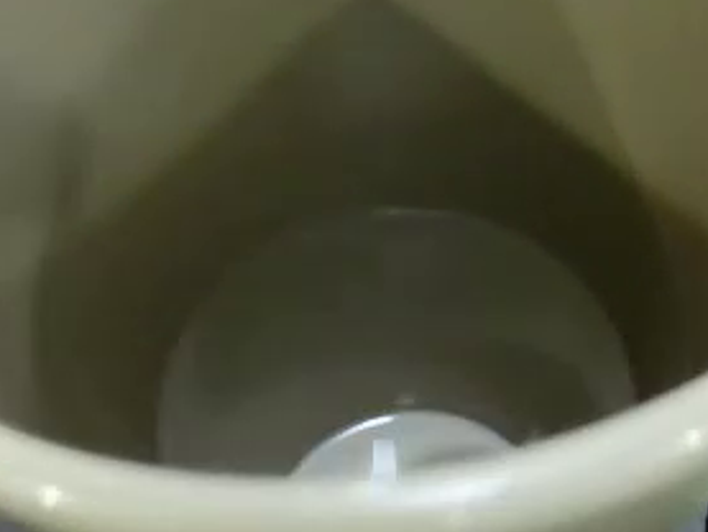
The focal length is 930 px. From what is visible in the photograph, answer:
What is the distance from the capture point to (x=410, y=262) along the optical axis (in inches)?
6.51

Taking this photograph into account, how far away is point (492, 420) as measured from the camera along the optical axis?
0.17 m

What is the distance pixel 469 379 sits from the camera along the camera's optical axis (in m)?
0.17

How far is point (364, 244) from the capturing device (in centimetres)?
16.5

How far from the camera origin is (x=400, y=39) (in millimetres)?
135

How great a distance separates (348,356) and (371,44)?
0.06 metres

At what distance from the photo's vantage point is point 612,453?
5.2 cm

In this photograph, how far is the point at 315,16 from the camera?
131 millimetres

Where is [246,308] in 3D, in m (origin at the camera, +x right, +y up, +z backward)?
(-0.019, -0.007, -0.161)

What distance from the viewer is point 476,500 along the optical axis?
0.05 m

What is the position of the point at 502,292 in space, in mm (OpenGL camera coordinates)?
(26, -5, -163)

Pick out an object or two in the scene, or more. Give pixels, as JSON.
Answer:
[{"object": "cup", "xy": [356, 162]}]
